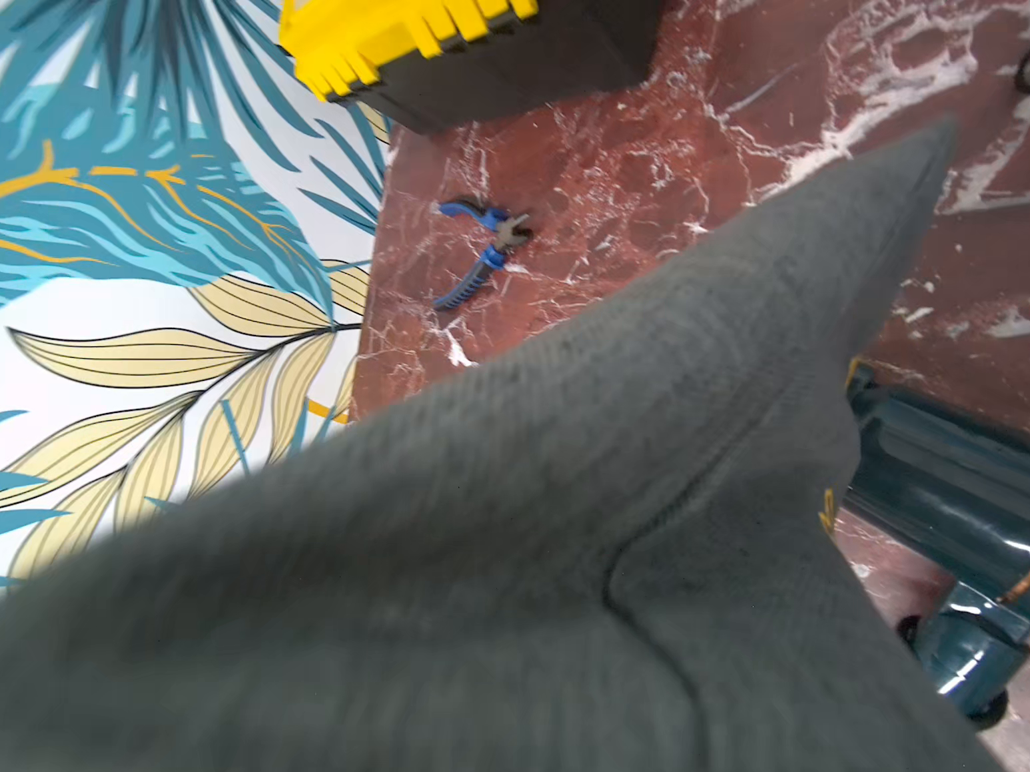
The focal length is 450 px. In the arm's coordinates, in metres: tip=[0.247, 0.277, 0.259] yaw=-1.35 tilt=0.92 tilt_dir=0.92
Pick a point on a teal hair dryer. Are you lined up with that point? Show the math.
Teal hair dryer: pixel (1007, 511)
Where the gripper would land if lowered vertically: (787, 545)
Offset right in the picture ≈ 0.092 m
Offset up in the picture ≈ 0.023 m
Picture right, in the arm's axes = (cos(yaw), sin(yaw)) = (cos(-1.35), sin(-1.35)) = (0.219, -0.976)
Picture up, in the arm's axes = (-sin(yaw), cos(yaw)) = (0.976, 0.219)
Move = offset right × picture right + offset up × picture up = 0.092 × (0.219, -0.976) + 0.023 × (0.976, 0.219) = (0.043, -0.085) m
Target = tip + move = (0.247, 0.277) + (0.043, -0.085) = (0.290, 0.192) m
Length of the move = √(0.043² + (-0.085)²) = 0.095 m
Lined up (within 0.02 m)? 0.095 ≥ 0.02, so no
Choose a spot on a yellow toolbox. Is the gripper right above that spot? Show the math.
Yellow toolbox: pixel (405, 36)
Where the gripper would land if lowered vertically: (787, 545)
Offset right in the picture ≈ -0.203 m
Offset up in the picture ≈ 0.358 m
Picture right, in the arm's axes = (cos(yaw), sin(yaw)) = (cos(-1.35), sin(-1.35)) = (0.219, -0.976)
Picture up, in the arm's axes = (-sin(yaw), cos(yaw)) = (0.976, 0.219)
Move = offset right × picture right + offset up × picture up = -0.203 × (0.219, -0.976) + 0.358 × (0.976, 0.219) = (0.305, 0.277) m
Target = tip + move = (0.247, 0.277) + (0.305, 0.277) = (0.552, 0.554) m
Length of the move = √(0.305² + 0.277²) = 0.412 m
Lined up (within 0.02 m)? 0.412 ≥ 0.02, so no
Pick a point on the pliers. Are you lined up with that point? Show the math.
Pliers: pixel (484, 260)
Where the gripper would land if lowered vertically: (787, 545)
Offset right in the picture ≈ -0.245 m
Offset up in the picture ≈ 0.243 m
Picture right, in the arm's axes = (cos(yaw), sin(yaw)) = (cos(-1.35), sin(-1.35)) = (0.219, -0.976)
Picture up, in the arm's axes = (-sin(yaw), cos(yaw)) = (0.976, 0.219)
Move = offset right × picture right + offset up × picture up = -0.245 × (0.219, -0.976) + 0.243 × (0.976, 0.219) = (0.184, 0.292) m
Target = tip + move = (0.247, 0.277) + (0.184, 0.292) = (0.431, 0.569) m
Length of the move = √(0.184² + 0.292²) = 0.345 m
Lined up (within 0.02 m)? 0.345 ≥ 0.02, so no
